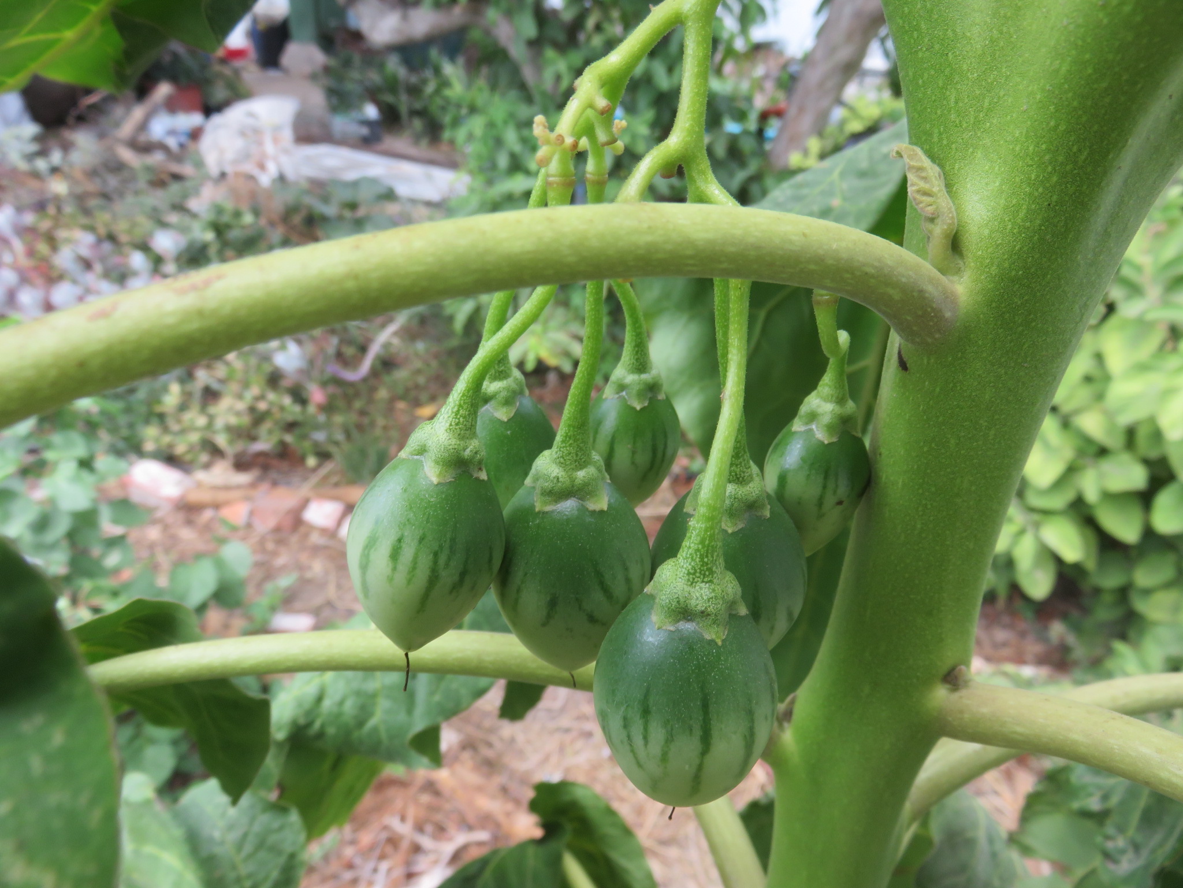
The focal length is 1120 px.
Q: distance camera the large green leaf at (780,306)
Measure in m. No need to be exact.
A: I'd estimate 0.39 m.
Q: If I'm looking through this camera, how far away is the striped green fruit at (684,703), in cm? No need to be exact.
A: 24 cm or so.
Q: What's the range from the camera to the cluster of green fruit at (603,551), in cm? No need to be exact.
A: Somewhere near 27 cm.
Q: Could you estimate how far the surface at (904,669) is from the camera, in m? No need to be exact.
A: The surface at (904,669) sits about 0.30 m away.
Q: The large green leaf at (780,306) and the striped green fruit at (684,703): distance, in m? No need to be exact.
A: My estimate is 0.19 m.
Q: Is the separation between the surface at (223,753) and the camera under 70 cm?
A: yes
